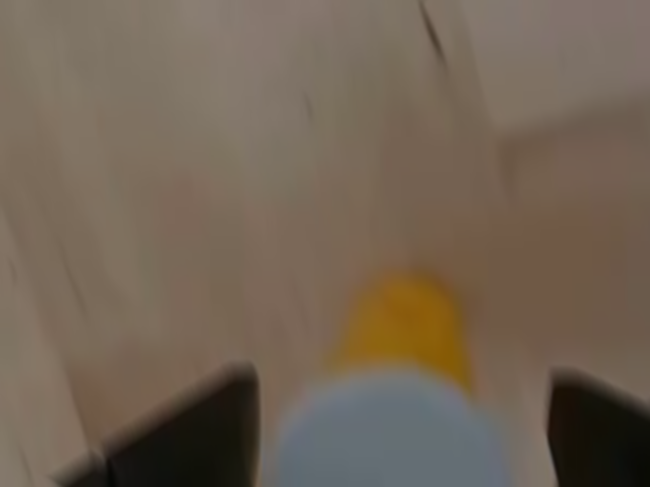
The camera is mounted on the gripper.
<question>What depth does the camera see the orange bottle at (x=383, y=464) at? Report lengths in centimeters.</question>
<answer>~7.6 centimetres</answer>
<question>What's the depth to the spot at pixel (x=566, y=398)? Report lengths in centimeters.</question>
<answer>~9.8 centimetres</answer>
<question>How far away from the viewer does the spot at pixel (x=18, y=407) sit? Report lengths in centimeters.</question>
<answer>~14.5 centimetres</answer>
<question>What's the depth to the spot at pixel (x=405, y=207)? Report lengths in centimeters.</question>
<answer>~12.8 centimetres</answer>
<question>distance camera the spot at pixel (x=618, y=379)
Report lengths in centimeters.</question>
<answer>~12.8 centimetres</answer>
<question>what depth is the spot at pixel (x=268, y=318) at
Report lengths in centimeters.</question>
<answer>~13.5 centimetres</answer>
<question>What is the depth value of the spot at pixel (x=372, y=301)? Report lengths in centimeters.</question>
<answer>~12.5 centimetres</answer>
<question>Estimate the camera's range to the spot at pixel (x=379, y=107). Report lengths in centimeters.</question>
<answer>~12.6 centimetres</answer>
